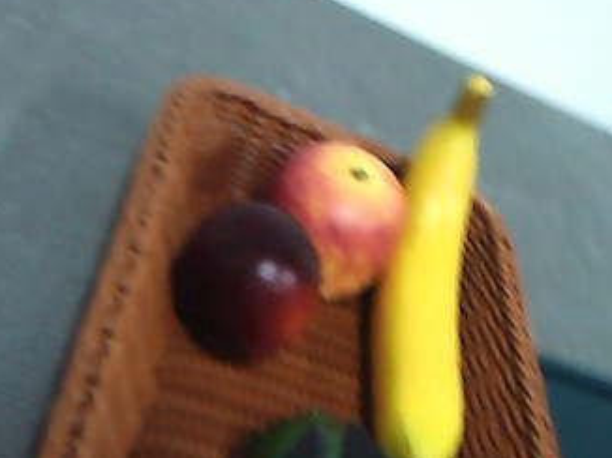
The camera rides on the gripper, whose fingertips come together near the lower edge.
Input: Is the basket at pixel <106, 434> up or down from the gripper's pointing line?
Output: down
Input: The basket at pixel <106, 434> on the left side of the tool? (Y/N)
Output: Y
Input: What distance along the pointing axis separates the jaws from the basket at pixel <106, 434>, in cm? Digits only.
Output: 13.7
